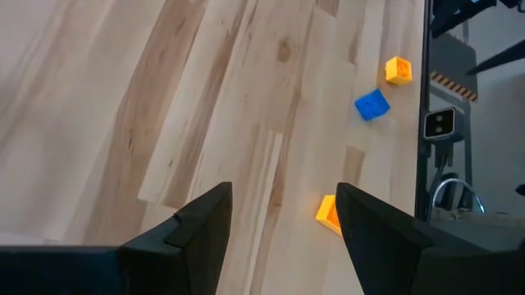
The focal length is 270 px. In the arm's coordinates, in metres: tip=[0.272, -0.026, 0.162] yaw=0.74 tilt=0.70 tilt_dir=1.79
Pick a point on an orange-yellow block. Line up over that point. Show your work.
Orange-yellow block: pixel (328, 215)
Where the gripper would land: (208, 207)
Offset right in the picture: about 0.132 m
Offset up in the picture: about -0.007 m
Picture right, in the arm's axes = (cos(yaw), sin(yaw)) = (cos(0.74), sin(0.74)) = (0.738, 0.674)
Picture up, in the arm's axes = (-sin(yaw), cos(yaw)) = (-0.674, 0.738)
Move = offset right * picture right + offset up * picture up = 0.132 * (0.738, 0.674) + (-0.007) * (-0.674, 0.738) = (0.102, 0.084) m
New position = tip + move = (0.272, -0.026) + (0.102, 0.084) = (0.374, 0.058) m
Distance to move = sqrt(0.102^2 + 0.084^2) = 0.132 m
Lined up before moving (within 0.02 m)? 0.132 >= 0.02, so no
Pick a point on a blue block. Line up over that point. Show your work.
Blue block: pixel (372, 104)
Where the gripper would land: (208, 207)
Offset right in the picture: about 0.205 m
Offset up in the picture: about 0.135 m
Picture right, in the arm's axes = (cos(yaw), sin(yaw)) = (cos(0.74), sin(0.74)) = (0.738, 0.674)
Picture up, in the arm's axes = (-sin(yaw), cos(yaw)) = (-0.674, 0.738)
Move = offset right * picture right + offset up * picture up = 0.205 * (0.738, 0.674) + 0.135 * (-0.674, 0.738) = (0.060, 0.238) m
New position = tip + move = (0.272, -0.026) + (0.060, 0.238) = (0.332, 0.212) m
Distance to move = sqrt(0.060^2 + 0.238^2) = 0.245 m
Lined up before moving (within 0.02 m)? 0.245 >= 0.02, so no
